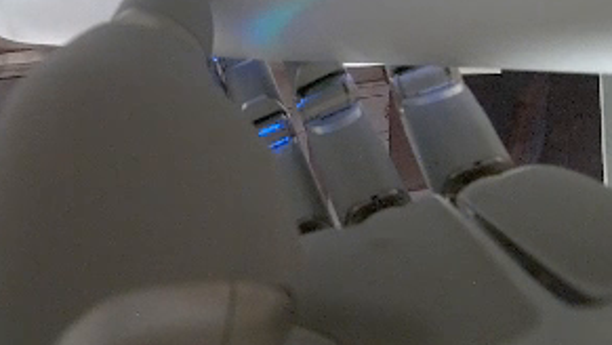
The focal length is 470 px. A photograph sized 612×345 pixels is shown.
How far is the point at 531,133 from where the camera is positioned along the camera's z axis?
33.11 inches

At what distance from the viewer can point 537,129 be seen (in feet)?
2.758

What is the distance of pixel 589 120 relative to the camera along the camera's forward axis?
0.832 meters

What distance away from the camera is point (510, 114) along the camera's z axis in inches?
32.98
